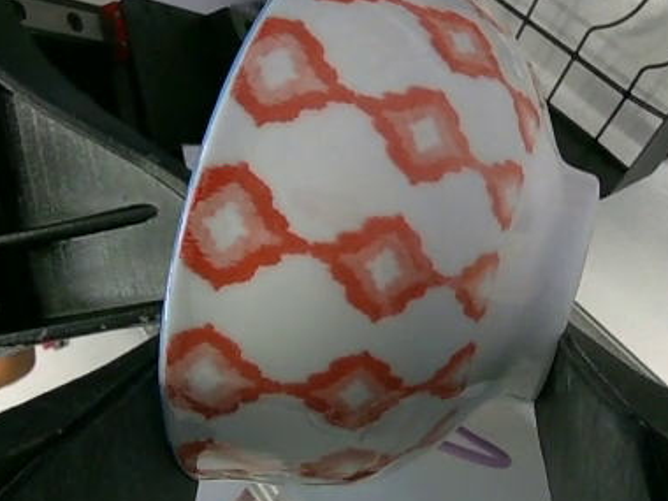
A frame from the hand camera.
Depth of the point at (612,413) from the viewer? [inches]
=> Roughly 3.4 in from the viewpoint.
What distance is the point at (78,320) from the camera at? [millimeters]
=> Around 158 mm.
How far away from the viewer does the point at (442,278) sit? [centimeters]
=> Its depth is about 10.0 cm.
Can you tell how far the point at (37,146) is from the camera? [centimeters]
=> Approximately 16.2 cm.
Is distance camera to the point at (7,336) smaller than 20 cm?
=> yep
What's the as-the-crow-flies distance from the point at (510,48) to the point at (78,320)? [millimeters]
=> Straight line: 109 mm.
